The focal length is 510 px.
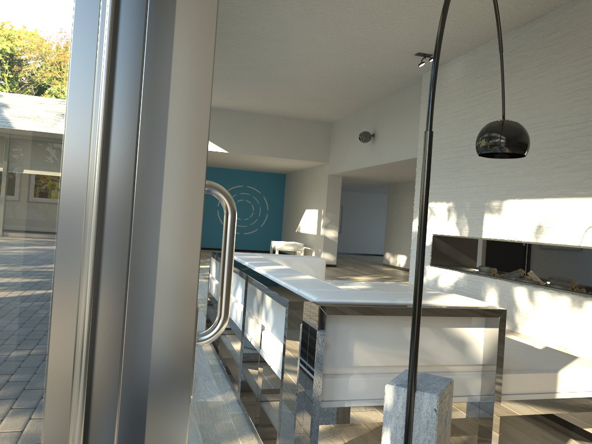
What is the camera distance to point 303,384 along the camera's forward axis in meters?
1.84

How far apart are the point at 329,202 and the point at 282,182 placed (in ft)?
11.5

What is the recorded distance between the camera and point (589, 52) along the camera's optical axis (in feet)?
14.2

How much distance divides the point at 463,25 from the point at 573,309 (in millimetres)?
2962

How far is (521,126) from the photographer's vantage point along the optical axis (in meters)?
2.77

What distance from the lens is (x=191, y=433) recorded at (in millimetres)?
2163

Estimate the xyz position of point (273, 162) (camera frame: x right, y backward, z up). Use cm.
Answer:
(-50, -1140, 118)

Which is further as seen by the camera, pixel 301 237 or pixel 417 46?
pixel 301 237

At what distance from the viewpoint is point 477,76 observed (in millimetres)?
5820

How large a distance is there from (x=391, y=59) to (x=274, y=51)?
58.6 inches

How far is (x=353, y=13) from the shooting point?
516 cm

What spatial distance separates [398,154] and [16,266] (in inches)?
310

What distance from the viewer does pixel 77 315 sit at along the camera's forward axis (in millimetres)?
517

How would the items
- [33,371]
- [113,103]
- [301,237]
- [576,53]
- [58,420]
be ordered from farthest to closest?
[301,237] → [576,53] → [113,103] → [58,420] → [33,371]

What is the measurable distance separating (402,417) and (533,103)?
14.3 ft

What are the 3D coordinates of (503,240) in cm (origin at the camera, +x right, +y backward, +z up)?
(212, -522, -25)

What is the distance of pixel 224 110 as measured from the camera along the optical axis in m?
10.2

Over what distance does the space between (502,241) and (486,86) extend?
4.07 m

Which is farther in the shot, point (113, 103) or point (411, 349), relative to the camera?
point (411, 349)

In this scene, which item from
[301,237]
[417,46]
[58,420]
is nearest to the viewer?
[58,420]

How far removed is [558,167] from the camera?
4.58 m

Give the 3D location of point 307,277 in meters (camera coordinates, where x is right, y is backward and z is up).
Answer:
(0.06, -2.55, -0.31)

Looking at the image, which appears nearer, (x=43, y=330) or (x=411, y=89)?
(x=43, y=330)
